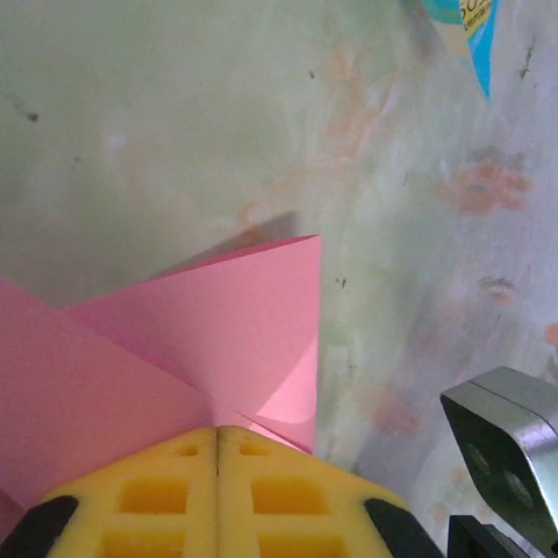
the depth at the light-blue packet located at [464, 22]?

approximately 11.0 cm

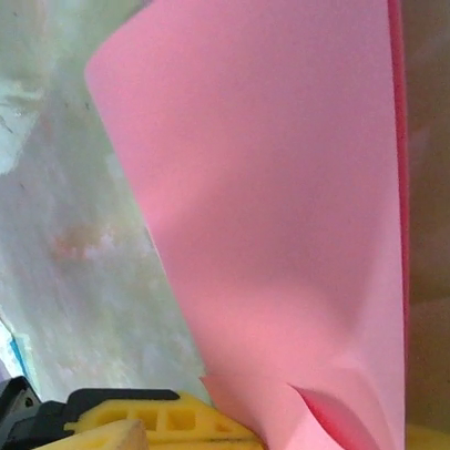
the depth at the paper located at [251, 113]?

approximately 9.3 cm

